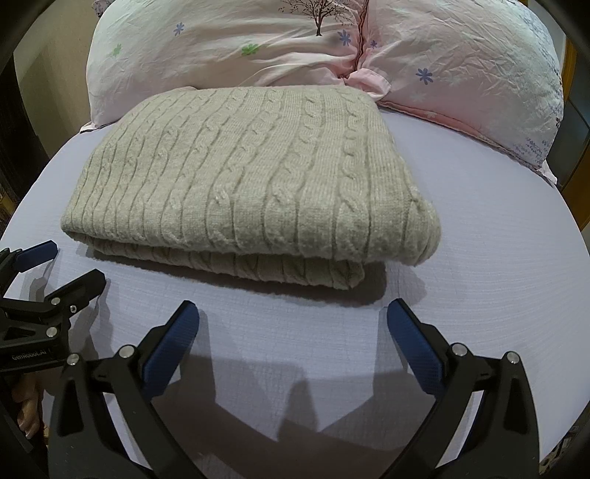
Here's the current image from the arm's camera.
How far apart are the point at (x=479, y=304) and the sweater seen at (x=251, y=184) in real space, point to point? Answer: 0.155 meters
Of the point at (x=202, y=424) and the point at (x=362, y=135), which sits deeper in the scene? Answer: the point at (x=362, y=135)
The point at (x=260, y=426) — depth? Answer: 0.078 meters
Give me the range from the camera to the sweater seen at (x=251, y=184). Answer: 0.094 meters
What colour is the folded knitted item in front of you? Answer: It is beige.
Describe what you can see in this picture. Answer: A folded cable-knit item lies on a pale lavender surface in front of pillows with printed flowers and a tree, with black gripper fingers reaching in from the bottom and another black gripper at the left edge.
